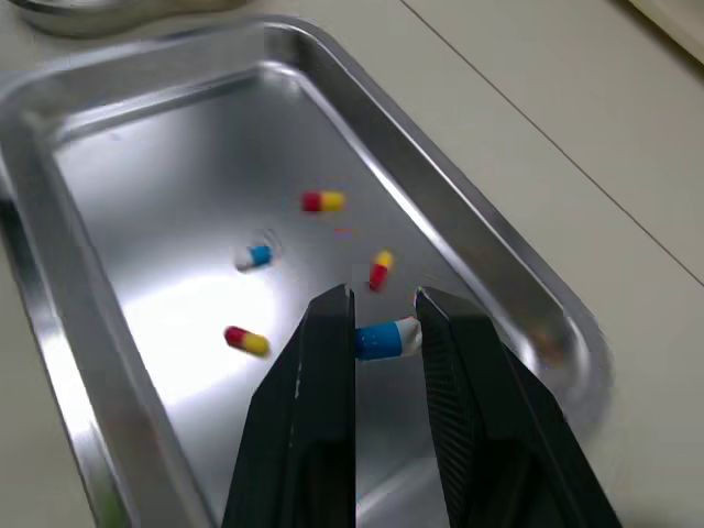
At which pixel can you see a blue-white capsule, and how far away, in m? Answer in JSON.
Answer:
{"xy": [386, 337], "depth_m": 0.095}

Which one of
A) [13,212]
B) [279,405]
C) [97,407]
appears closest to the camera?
[279,405]

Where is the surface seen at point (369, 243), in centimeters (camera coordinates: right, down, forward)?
(0.8, -1.2, 23.2)

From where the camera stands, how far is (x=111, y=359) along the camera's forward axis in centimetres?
18.0

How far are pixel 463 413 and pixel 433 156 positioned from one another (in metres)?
0.196

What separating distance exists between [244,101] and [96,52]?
0.085 m

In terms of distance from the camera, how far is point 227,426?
178 mm

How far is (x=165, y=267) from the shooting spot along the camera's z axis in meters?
0.210

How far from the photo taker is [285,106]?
0.277 metres

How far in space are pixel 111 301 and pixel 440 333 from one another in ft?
0.577

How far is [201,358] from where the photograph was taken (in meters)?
0.191

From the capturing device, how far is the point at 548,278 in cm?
20.6

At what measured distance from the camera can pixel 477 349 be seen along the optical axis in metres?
0.070

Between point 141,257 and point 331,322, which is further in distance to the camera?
point 141,257

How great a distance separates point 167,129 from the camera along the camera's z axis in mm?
255

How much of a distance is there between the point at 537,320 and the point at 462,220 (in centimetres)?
6.3

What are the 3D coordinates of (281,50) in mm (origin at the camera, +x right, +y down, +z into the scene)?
(-49, -145, 286)
